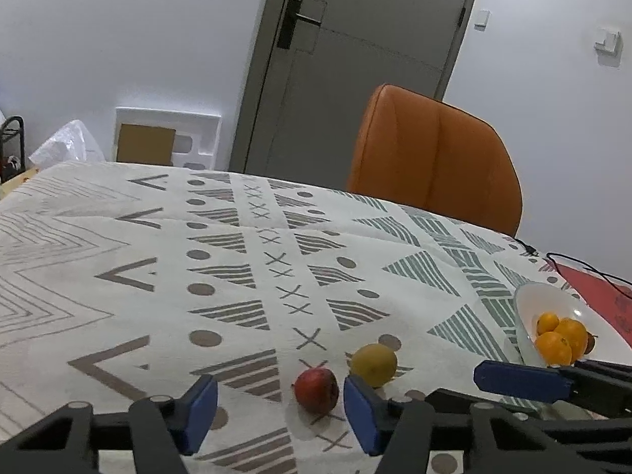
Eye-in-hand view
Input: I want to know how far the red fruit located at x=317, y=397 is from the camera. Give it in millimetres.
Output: Around 186 mm.
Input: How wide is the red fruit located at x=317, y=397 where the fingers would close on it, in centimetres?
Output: Around 2.5 cm, I'd say.
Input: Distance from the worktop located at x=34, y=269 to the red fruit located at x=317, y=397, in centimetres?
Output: Estimated: 20.9 cm.
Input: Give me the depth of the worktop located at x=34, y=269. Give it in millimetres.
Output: It's about 225 mm away.
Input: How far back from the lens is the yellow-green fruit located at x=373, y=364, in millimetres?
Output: About 208 mm.
